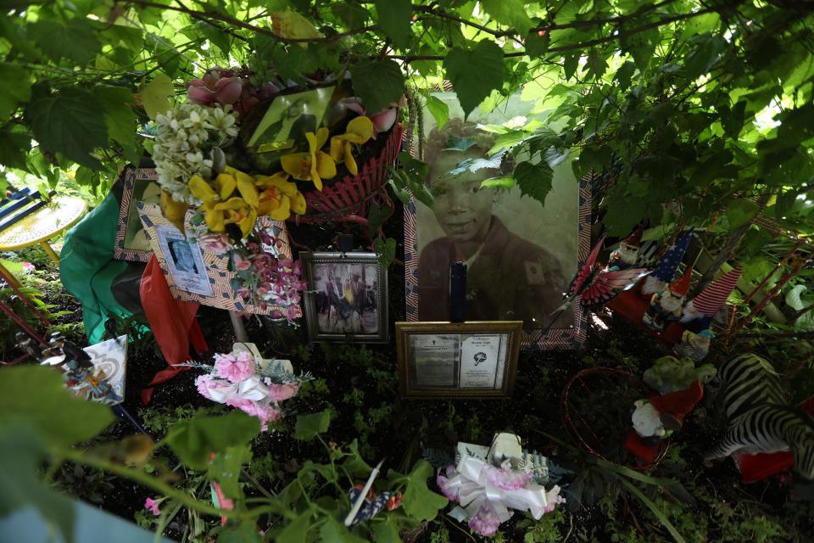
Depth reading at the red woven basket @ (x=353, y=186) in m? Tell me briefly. Looks like 1.11 meters.
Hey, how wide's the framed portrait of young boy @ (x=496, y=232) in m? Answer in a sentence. It measures about 0.63 meters.
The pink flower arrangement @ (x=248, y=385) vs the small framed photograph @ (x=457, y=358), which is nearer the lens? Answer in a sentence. The pink flower arrangement is closer.
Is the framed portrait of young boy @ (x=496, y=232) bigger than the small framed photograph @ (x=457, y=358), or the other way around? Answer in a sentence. bigger is the framed portrait of young boy
